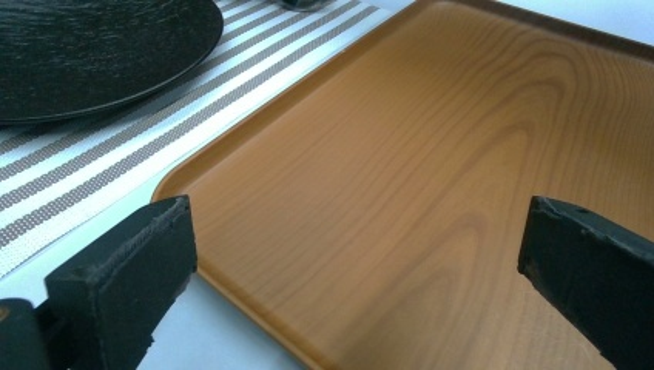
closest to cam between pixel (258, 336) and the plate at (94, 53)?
Pixel (258, 336).

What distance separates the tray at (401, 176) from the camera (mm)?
Around 201mm.

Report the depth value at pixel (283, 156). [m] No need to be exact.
Around 0.21m.

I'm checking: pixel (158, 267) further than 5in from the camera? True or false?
False.

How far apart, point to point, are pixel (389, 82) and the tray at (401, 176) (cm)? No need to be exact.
Around 10cm.

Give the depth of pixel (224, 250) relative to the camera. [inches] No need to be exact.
Around 7in.

